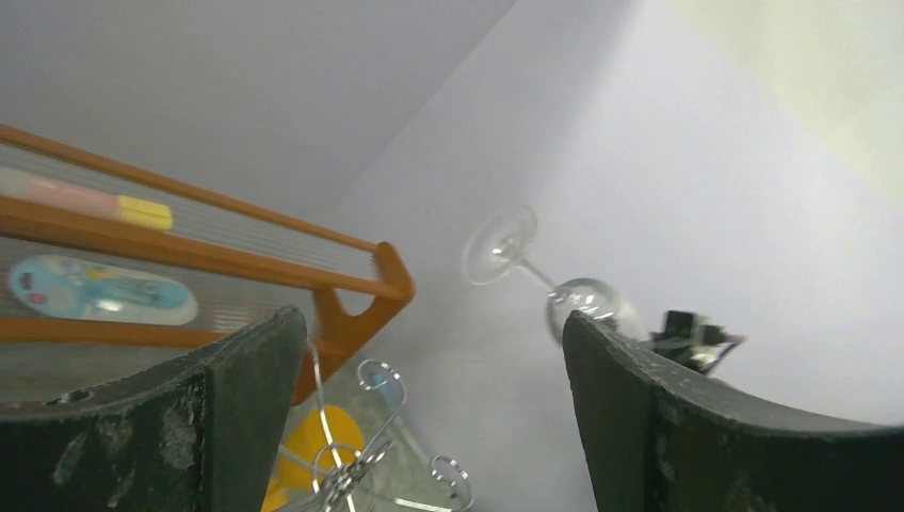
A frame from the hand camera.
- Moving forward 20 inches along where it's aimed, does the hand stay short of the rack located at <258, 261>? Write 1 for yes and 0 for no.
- 0
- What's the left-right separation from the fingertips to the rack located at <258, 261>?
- 0.193 meters left or so.
